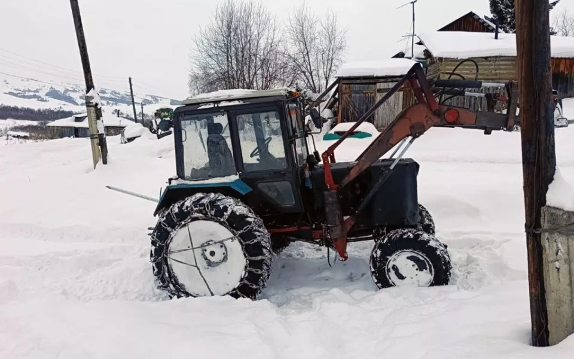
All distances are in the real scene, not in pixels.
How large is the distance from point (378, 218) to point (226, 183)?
1.68 metres

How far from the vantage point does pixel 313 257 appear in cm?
502

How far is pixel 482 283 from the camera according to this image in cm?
400

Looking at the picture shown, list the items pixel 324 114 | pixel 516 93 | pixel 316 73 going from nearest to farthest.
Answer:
pixel 516 93, pixel 324 114, pixel 316 73

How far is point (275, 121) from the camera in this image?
3.87m

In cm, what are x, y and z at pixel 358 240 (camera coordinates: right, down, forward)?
(83, 71, 439)

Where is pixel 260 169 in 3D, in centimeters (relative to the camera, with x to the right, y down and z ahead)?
(-28, -11, 400)

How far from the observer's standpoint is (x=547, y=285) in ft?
7.71

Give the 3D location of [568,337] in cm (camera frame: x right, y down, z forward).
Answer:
(167, 94, 225)

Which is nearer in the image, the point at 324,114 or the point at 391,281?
the point at 391,281

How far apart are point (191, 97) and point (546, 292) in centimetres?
354

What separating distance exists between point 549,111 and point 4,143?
28.6 metres

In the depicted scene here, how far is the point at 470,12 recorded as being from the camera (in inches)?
1054

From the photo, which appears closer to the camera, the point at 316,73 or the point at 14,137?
the point at 316,73

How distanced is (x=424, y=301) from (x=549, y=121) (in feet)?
6.30

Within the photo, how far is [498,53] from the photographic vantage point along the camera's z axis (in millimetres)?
15336

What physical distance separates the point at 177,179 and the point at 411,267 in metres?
2.65

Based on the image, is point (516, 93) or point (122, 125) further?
point (122, 125)

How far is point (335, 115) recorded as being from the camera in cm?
1705

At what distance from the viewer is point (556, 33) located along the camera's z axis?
108ft

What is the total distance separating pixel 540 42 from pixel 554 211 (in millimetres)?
985

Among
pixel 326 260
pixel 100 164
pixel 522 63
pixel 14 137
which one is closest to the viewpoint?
pixel 522 63

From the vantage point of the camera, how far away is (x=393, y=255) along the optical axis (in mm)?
3787
